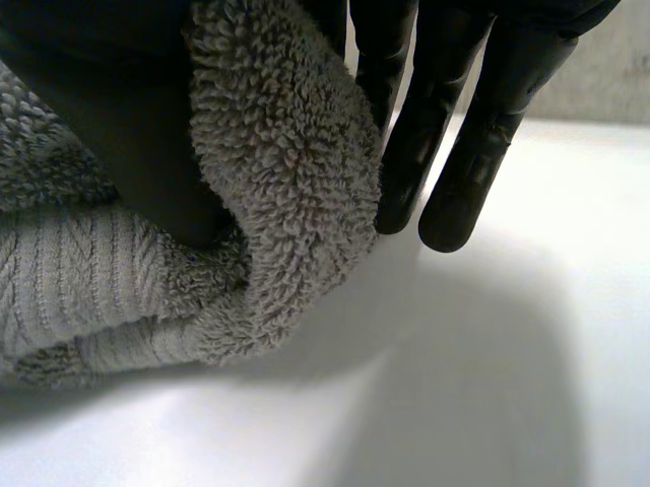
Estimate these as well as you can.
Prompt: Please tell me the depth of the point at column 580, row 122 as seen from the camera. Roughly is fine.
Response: 54 centimeters

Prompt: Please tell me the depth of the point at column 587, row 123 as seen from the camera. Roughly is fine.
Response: 53 centimeters

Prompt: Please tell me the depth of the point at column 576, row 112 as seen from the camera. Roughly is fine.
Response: 54 centimeters

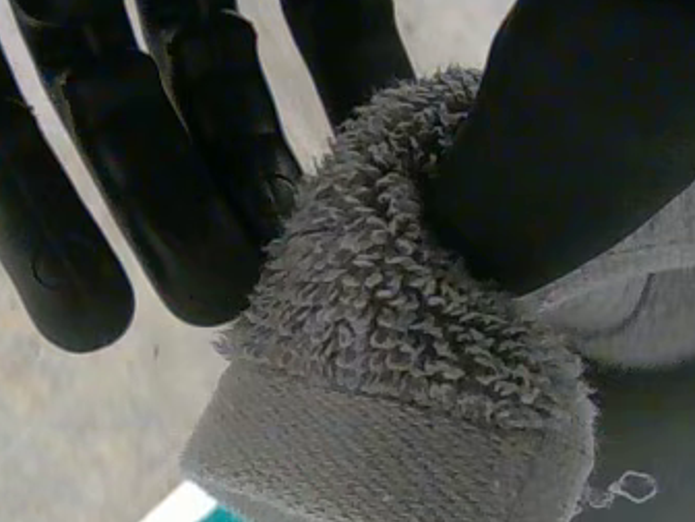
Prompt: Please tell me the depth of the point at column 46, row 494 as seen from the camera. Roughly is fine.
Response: 63 centimeters

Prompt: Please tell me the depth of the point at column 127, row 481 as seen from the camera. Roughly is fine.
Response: 66 centimeters

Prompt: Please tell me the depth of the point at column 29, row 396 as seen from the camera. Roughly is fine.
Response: 63 centimeters

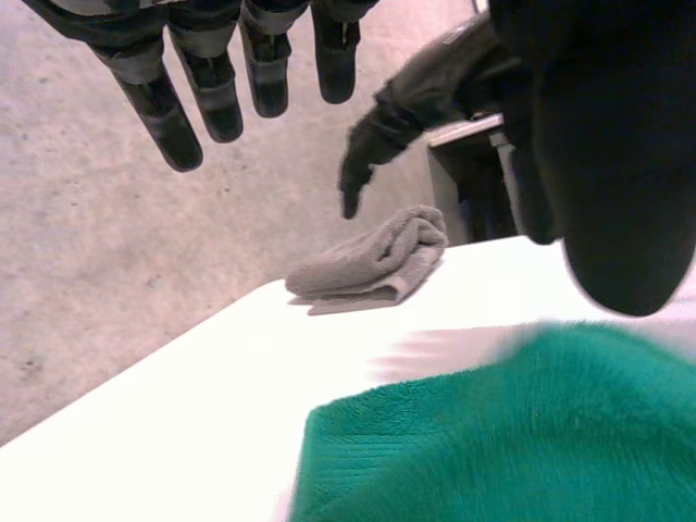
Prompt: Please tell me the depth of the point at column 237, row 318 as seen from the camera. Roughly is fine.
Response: 72 centimeters

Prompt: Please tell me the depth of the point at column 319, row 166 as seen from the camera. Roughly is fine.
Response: 111 centimeters

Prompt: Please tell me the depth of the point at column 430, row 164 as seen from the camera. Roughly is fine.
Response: 164 centimeters

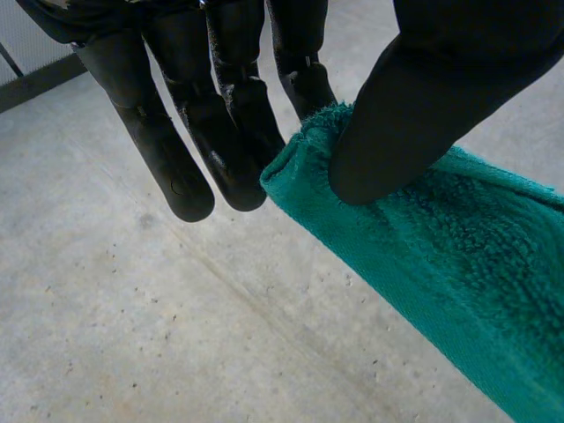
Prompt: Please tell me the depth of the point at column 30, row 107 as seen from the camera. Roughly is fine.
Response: 114 centimeters

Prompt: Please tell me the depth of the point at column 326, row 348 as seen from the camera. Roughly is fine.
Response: 70 centimeters

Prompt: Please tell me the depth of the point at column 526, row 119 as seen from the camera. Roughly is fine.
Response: 106 centimeters

